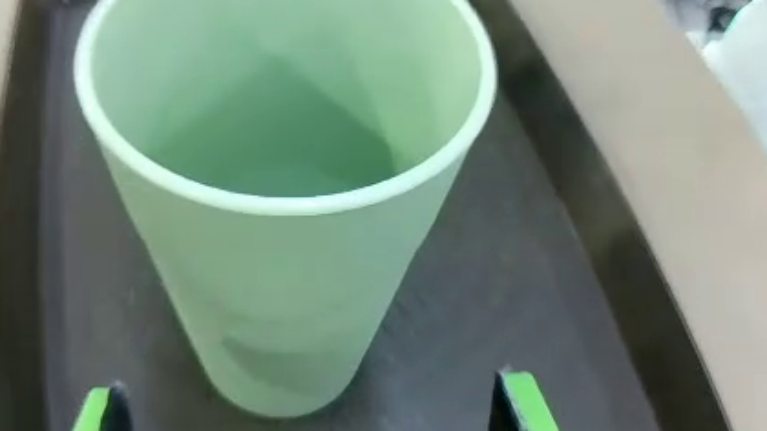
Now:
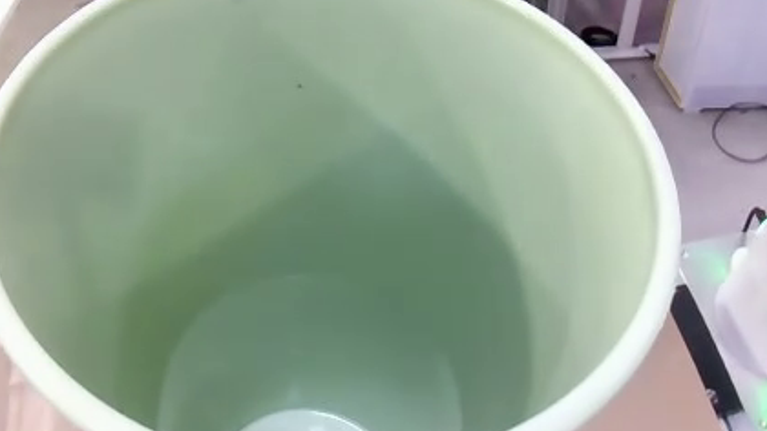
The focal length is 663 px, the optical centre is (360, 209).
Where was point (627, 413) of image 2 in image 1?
[678, 122]
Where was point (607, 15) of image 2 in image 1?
out of view
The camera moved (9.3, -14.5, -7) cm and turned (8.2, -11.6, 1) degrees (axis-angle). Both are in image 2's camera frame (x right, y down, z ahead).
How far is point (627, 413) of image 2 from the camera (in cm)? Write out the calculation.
Same point in image 1: (678, 122)
Lens distortion: too large to triangulate
Depth ≈ 41.1 cm
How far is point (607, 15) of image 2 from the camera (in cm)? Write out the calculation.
Same point in image 1: out of view, so can't triangulate
Depth ≈ 240.4 cm
